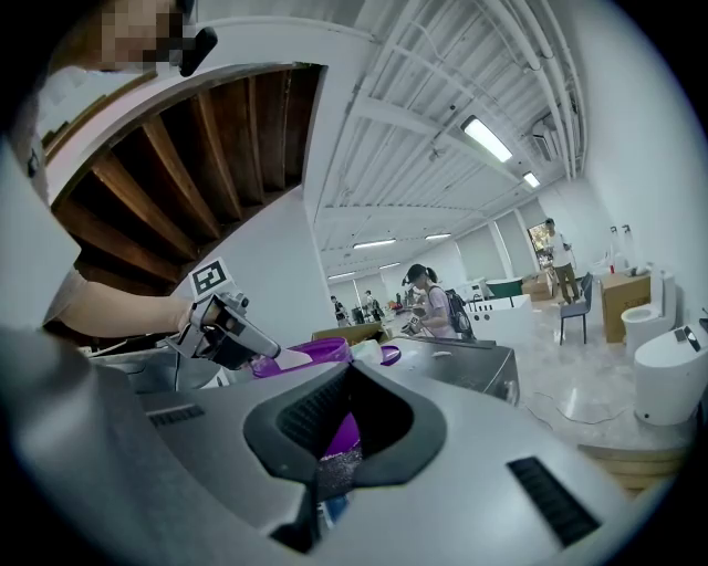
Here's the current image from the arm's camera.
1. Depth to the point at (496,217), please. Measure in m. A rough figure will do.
3.84 metres
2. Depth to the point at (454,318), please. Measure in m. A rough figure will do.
1.31 metres
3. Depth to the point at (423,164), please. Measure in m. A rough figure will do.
2.01 metres
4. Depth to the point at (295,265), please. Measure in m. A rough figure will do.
1.66 metres
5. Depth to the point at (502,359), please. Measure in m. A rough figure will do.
0.28 metres
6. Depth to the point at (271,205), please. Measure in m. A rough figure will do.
1.61 metres
